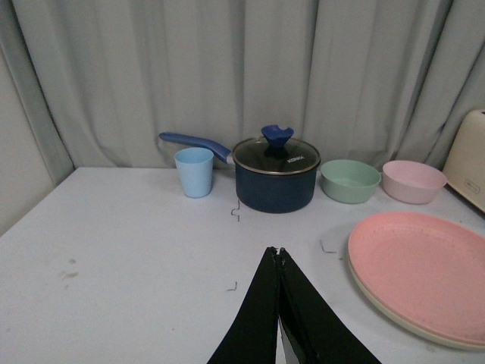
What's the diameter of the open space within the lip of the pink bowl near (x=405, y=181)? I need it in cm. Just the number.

11

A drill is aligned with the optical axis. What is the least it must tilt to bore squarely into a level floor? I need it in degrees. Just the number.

60

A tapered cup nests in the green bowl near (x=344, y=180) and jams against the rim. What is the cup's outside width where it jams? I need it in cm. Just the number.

11

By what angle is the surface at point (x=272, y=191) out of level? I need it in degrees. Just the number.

84

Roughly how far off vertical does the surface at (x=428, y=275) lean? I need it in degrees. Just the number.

89

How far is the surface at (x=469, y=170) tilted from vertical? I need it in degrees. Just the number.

1

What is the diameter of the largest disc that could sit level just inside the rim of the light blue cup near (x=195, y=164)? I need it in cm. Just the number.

7

